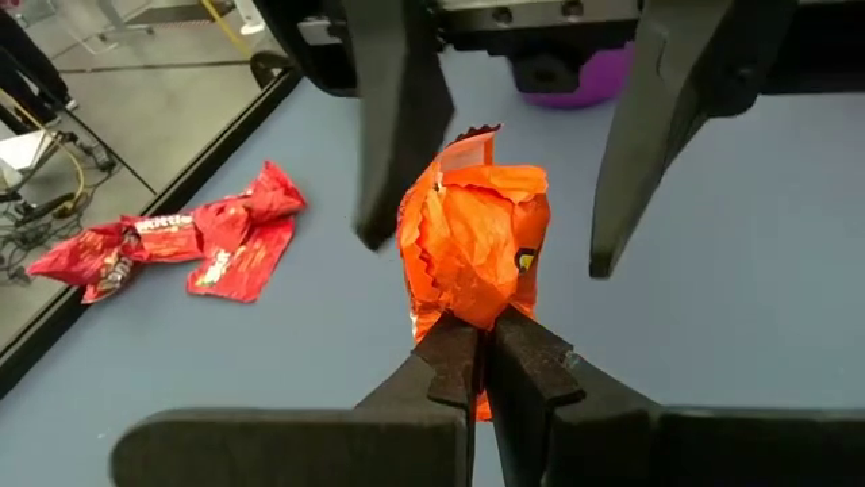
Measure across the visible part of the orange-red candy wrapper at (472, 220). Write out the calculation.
Actual span ≈ 4.1 cm
Edges: (459, 138), (491, 329)
Span in pixels = sqrt((491 - 459)^2 + (329 - 138)^2) = 194 px
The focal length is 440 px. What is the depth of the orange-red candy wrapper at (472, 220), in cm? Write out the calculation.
Distance from the camera = focal length * actual span / span in pixels = 440 * 4.1 / 194 = 9.3 cm
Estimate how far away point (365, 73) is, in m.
0.116
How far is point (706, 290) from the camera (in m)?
0.261
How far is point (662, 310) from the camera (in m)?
0.258
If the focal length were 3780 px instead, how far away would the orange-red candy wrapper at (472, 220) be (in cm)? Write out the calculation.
Distance from the camera = focal length * actual span / span in pixels = 3780 * 4.1 / 194 = 79.9 cm
